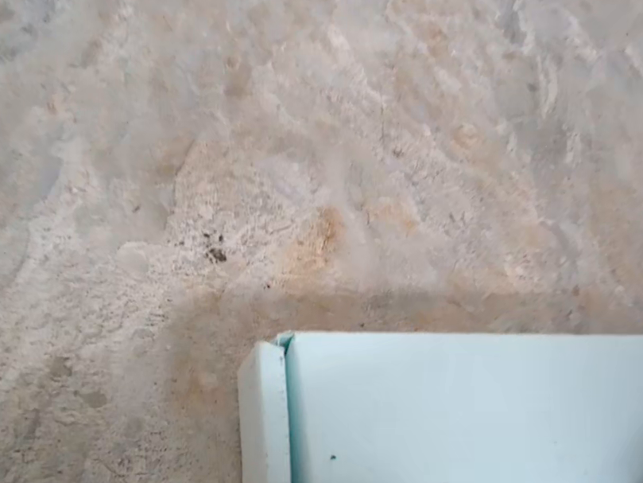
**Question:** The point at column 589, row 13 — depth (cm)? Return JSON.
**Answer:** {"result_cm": 32.0}

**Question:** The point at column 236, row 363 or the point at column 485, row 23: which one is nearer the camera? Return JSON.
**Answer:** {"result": "point at column 236, row 363"}

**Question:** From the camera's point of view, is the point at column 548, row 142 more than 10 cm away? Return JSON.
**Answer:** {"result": true}

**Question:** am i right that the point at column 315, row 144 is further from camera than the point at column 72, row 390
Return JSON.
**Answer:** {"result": true}

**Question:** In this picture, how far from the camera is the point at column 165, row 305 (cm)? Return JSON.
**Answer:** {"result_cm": 17.1}

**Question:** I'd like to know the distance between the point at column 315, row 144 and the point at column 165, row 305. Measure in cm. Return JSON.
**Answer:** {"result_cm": 8.6}

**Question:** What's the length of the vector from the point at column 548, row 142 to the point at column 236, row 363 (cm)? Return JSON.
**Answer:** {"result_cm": 18.5}

